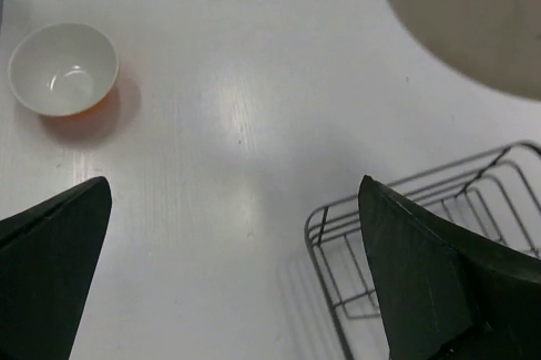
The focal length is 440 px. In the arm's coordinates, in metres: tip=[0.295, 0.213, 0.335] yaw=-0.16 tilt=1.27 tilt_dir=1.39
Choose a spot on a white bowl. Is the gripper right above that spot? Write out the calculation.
White bowl: pixel (63, 68)
Spot straight below the gripper: (219, 273)
Gap right in the image ≈ -0.189 m
Gap up in the image ≈ 0.223 m
Image right, in the arm's axes = (cos(yaw), sin(yaw)) = (cos(-0.16), sin(-0.16)) = (0.987, -0.159)
Image up, in the arm's axes = (-sin(yaw), cos(yaw)) = (0.159, 0.987)
Move = gap right × image right + gap up × image up = -0.189 × (0.987, -0.159) + 0.223 × (0.159, 0.987) = (-0.151, 0.250) m
New position = tip + move = (0.295, 0.213) + (-0.151, 0.250) = (0.144, 0.463) m
Length of the move = √((-0.151)² + 0.250²) = 0.292 m
Lined up (within 0.02 m)? 0.292 ≥ 0.02, so no
